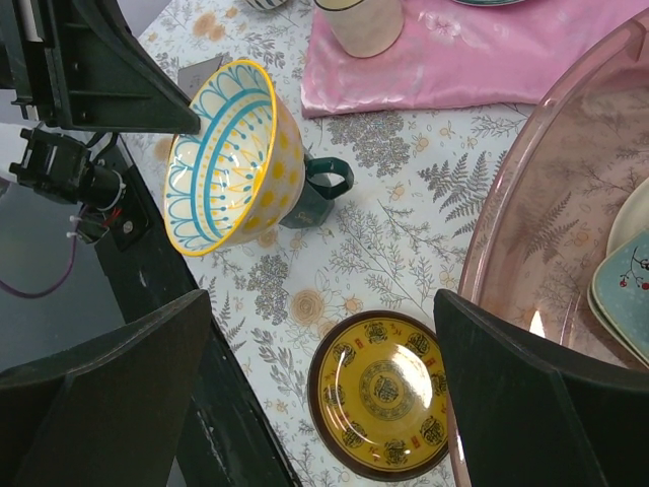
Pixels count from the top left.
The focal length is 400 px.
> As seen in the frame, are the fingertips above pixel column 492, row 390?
Yes.
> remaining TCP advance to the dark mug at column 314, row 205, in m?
Around 0.215 meters to go.
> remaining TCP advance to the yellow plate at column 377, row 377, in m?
Around 0.071 meters to go.
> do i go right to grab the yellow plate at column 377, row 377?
Yes.
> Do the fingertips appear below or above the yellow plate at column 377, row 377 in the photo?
The fingertips appear above the yellow plate at column 377, row 377 in the photo.
